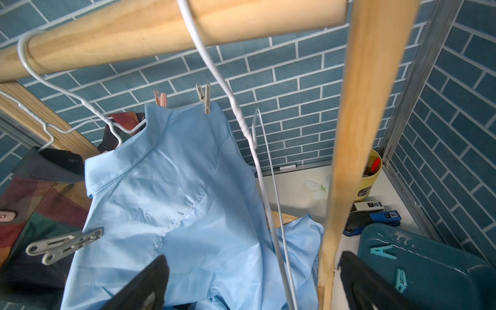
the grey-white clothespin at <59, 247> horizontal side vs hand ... Left
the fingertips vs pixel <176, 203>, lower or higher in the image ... Lower
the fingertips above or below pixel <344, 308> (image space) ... Above
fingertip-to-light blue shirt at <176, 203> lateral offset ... 0.122 m to the left
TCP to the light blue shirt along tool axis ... 0.161 m
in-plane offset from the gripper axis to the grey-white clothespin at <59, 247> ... 0.199 m to the left; 0.067 m down
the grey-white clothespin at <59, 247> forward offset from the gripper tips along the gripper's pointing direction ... 0.060 m
